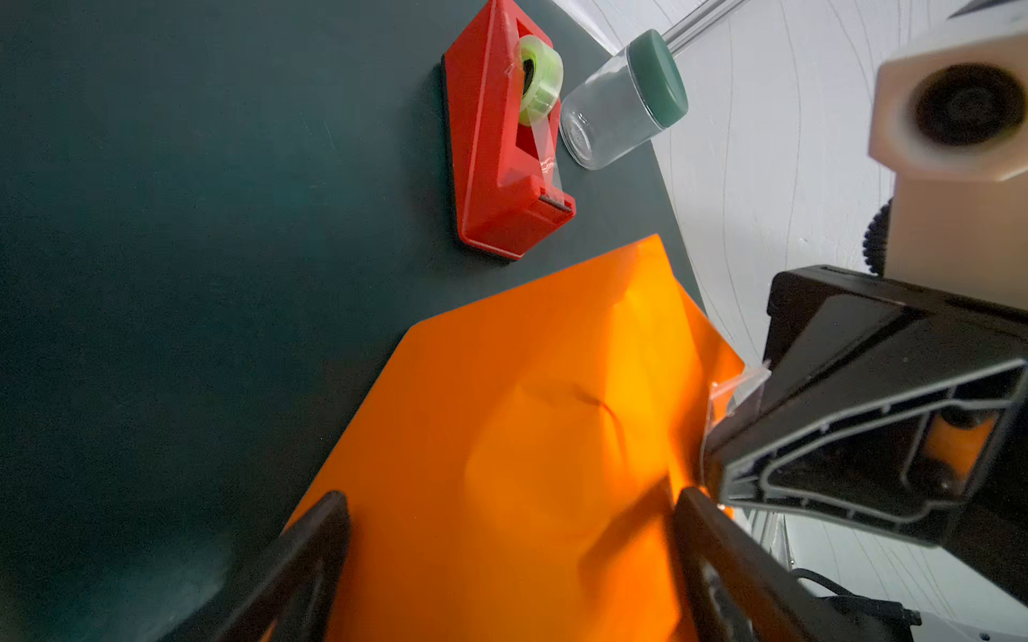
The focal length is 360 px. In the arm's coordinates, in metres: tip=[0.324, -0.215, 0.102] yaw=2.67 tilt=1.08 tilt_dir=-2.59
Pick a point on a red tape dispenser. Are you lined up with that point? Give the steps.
Red tape dispenser: pixel (500, 161)
Where the gripper would land if lowered vertically: (506, 517)
Gap right in the picture ≈ 0.045 m
Gap up in the picture ≈ 0.176 m
Picture right, in the arm's axes = (cos(yaw), sin(yaw)) = (cos(2.67), sin(2.67)) = (-0.891, 0.454)
Picture up, in the arm's axes = (-sin(yaw), cos(yaw)) = (-0.454, -0.891)
Move = gap right × picture right + gap up × picture up = 0.045 × (-0.891, 0.454) + 0.176 × (-0.454, -0.891) = (-0.120, -0.136) m
Target = tip + move = (0.324, -0.215) + (-0.120, -0.136) = (0.204, -0.351) m
Distance to move = √((-0.120)² + (-0.136)²) = 0.181 m
Lined up (within 0.02 m)? 0.181 ≥ 0.02, so no
